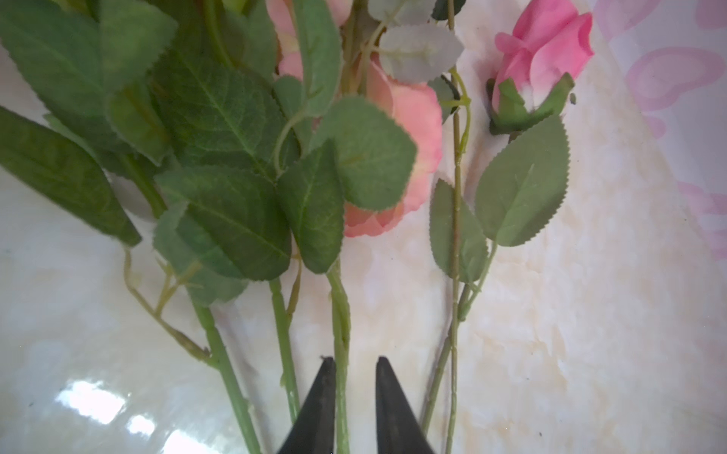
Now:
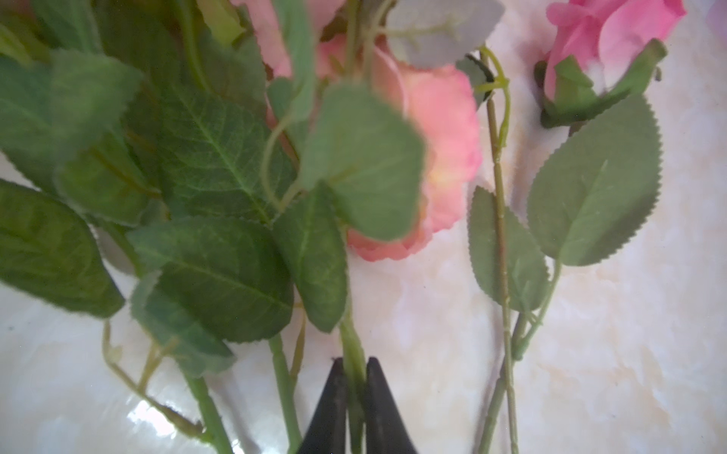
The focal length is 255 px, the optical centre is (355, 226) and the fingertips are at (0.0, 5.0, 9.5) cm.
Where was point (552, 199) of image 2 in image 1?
[493, 193]
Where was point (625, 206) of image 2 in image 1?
[543, 201]
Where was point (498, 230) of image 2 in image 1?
[455, 220]
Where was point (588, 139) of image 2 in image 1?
[521, 146]
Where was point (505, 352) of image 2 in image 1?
[452, 317]
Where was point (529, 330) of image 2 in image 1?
[471, 296]
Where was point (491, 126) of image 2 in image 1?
[455, 134]
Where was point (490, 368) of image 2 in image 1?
[440, 331]
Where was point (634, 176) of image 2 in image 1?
[550, 178]
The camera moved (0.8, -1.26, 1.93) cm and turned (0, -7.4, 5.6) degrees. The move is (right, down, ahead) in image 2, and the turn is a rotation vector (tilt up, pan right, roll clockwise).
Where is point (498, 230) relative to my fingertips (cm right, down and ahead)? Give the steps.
Match in image 1: (455, 220)
Lens distortion: small
Without the rotation = (455, 220) rotated by (0, 7.4, -5.6) degrees = (494, 208)
Shift in y = 208 - 230 = -22 px
Pixels from centre = 208 - 226 = -18 px
Depth = (focal length × move down - pixels from centre × move ahead) / shift = (255 × (-1.26) - (-18) × 1.93) / (-22) = (-321.3 - (-34.74)) / (-22) = -286.56 / (-22) = 13.0 cm
Right of the camera = (x - centre x) × depth / focal length = (498 - 355) × 13.0 / 255 = 7.3 cm
Down from the camera = (y - centre y) × depth / focal length = (230 - 226) × 13.0 / 255 = 0.2 cm
Offset = (right, down, depth) - fingertips = (7.3, 0.2, 13.0) - (0.0, 5.0, 9.5) = (7.3, -4.8, 3.5) cm
If I closed now, would that point be between the fingertips? no
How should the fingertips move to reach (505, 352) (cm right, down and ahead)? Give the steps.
Match in image 1: (452, 317)
Lens distortion: small
Without the rotation = (452, 317) rotated by (0, 7.4, -5.6) degrees = (501, 311)
Shift in y = 311 - 352 = -41 px
Pixels from centre = 311 - 226 = 85 px
Depth = (focal length × move down - pixels from centre × move ahead) / shift = (255 × (-1.26) - 85 × 1.93) / (-41) = (-321.3 - 164.05) / (-41) = -485.35 / (-41) = 11.8 cm
Right of the camera ≈ 7.0 cm
Down from the camera ≈ 5.5 cm
Offset = (right, down, depth) - fingertips = (7.0, 5.5, 11.8) - (0.0, 5.0, 9.5) = (7.0, 0.5, 2.3) cm
If I closed now, would that point be between the fingertips? no
